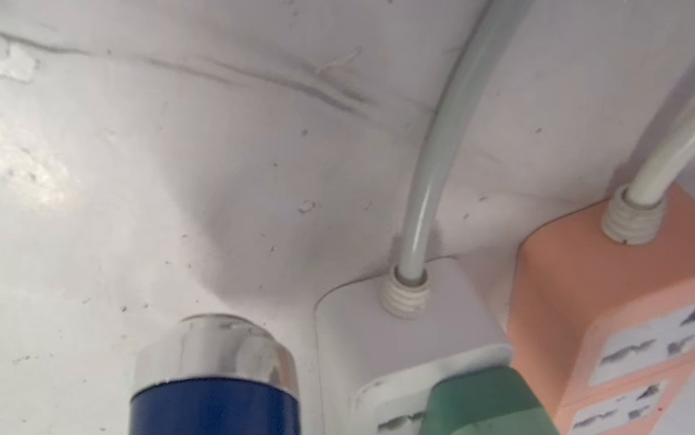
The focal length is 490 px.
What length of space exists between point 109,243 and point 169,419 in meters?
0.051

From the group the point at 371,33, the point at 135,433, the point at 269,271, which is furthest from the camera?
the point at 269,271

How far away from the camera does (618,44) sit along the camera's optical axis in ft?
0.448

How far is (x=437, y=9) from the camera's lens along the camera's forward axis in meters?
0.112

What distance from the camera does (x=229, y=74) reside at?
0.100 metres

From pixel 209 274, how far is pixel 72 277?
0.122 ft

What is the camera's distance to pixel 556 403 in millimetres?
196

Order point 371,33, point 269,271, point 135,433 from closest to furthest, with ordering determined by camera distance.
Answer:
1. point 135,433
2. point 371,33
3. point 269,271

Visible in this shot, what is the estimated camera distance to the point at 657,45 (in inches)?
5.57

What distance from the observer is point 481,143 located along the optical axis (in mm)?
142

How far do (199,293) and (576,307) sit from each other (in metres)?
0.109

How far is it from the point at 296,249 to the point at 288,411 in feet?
0.182

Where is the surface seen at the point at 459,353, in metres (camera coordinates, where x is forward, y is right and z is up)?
(0.151, 0.029, -0.036)

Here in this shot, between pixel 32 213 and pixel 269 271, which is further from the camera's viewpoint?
pixel 269 271

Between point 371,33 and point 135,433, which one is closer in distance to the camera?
point 135,433

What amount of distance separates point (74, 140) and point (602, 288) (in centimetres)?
14.6

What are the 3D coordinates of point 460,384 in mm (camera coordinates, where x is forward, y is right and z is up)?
(154, 30, -46)

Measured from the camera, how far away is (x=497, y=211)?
0.163 m

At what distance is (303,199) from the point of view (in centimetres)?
13.1

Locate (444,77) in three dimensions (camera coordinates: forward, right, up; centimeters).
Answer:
(12.4, 2.0, 2.9)

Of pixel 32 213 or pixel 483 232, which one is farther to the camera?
pixel 483 232

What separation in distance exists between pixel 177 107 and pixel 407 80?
5.2cm

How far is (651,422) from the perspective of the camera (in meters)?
0.241
